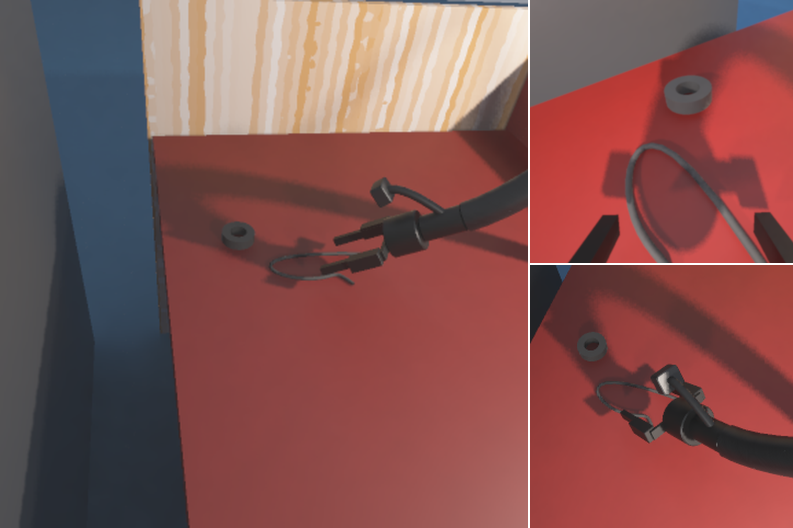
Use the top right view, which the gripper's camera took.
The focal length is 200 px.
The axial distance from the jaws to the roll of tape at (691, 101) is 4.9 inches.
